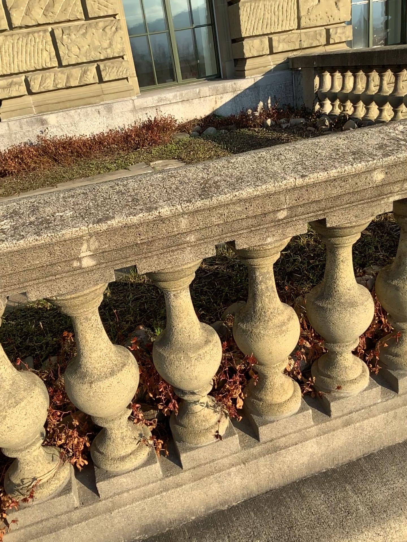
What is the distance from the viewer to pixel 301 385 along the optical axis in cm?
158

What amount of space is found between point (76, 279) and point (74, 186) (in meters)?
0.23

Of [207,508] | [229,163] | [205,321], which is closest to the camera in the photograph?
[229,163]

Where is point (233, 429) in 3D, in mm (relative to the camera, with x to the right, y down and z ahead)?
(98, 525, 1435)

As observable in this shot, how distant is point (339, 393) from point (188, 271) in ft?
2.31

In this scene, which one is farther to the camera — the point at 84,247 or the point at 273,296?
the point at 273,296

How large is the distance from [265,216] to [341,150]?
0.86 feet

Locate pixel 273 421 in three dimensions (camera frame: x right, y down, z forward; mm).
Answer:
(226, 498, 1434)

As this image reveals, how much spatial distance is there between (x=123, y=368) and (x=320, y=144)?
2.65 ft

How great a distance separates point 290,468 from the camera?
1484mm

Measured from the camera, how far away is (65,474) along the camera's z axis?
1.32 m

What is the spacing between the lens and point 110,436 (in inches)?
52.6

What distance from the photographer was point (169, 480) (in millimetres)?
1371

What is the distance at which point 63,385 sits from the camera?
1285 mm

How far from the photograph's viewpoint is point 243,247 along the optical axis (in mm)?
1180

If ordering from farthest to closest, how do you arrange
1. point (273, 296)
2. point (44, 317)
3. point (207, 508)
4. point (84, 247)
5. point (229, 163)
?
point (44, 317) > point (207, 508) > point (273, 296) > point (229, 163) > point (84, 247)

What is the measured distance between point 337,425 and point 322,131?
942 mm

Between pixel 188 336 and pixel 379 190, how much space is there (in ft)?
2.07

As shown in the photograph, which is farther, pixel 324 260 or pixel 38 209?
pixel 324 260

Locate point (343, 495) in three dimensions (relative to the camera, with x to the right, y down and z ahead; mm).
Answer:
(452, 739, 1444)

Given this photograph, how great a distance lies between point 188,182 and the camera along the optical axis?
1046 millimetres

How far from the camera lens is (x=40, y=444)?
51.1 inches

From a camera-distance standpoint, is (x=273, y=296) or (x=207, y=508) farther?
(x=207, y=508)
